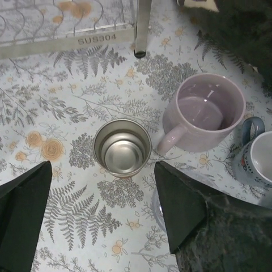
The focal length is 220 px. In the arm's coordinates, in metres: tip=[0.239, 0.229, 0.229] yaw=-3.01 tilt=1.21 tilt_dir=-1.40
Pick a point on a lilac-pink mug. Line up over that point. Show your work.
Lilac-pink mug: at (208, 110)
Spot straight below the gripper: (122, 194)
Error right in the image ≈ 0.148 m
Error up in the image ≈ 0.134 m
Image right, in the arm's axes = (cos(yaw), sin(yaw)) = (cos(-3.01), sin(-3.01)) = (-0.991, -0.131)
Image up, in the arm's axes = (-sin(yaw), cos(yaw)) = (0.131, -0.991)
Move = error right × image right + error up × image up = 0.148 × (-0.991, -0.131) + 0.134 × (0.131, -0.991) = (-0.129, -0.152) m
Target = tip + move = (0.239, 0.229) + (-0.129, -0.152) = (0.110, 0.077) m
Length of the move = √((-0.129)² + (-0.152)²) = 0.199 m
Already lined up (within 0.02 m)? 0.199 ≥ 0.02, so no
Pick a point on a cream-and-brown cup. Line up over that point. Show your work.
Cream-and-brown cup: at (121, 148)
Spot straight below the gripper: (122, 194)
Error right in the image ≈ 0.002 m
Error up in the image ≈ 0.071 m
Image right, in the arm's axes = (cos(yaw), sin(yaw)) = (cos(-3.01), sin(-3.01)) = (-0.991, -0.131)
Image up, in the arm's axes = (-sin(yaw), cos(yaw)) = (0.131, -0.991)
Move = error right × image right + error up × image up = 0.002 × (-0.991, -0.131) + 0.071 × (0.131, -0.991) = (0.007, -0.071) m
Target = tip + move = (0.239, 0.229) + (0.007, -0.071) = (0.246, 0.158) m
Length of the move = √(0.007² + (-0.071)²) = 0.071 m
Already lined up (within 0.02 m)? 0.071 ≥ 0.02, so no
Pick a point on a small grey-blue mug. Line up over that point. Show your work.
Small grey-blue mug: at (260, 161)
Spot straight below the gripper: (122, 194)
Error right in the image ≈ 0.213 m
Error up in the image ≈ 0.043 m
Image right, in the arm's axes = (cos(yaw), sin(yaw)) = (cos(-3.01), sin(-3.01)) = (-0.991, -0.131)
Image up, in the arm's axes = (-sin(yaw), cos(yaw)) = (0.131, -0.991)
Move = error right × image right + error up × image up = 0.213 × (-0.991, -0.131) + 0.043 × (0.131, -0.991) = (-0.205, -0.071) m
Target = tip + move = (0.239, 0.229) + (-0.205, -0.071) = (0.034, 0.158) m
Length of the move = √((-0.205)² + (-0.071)²) = 0.217 m
Already lined up (within 0.02 m)? 0.217 ≥ 0.02, so no
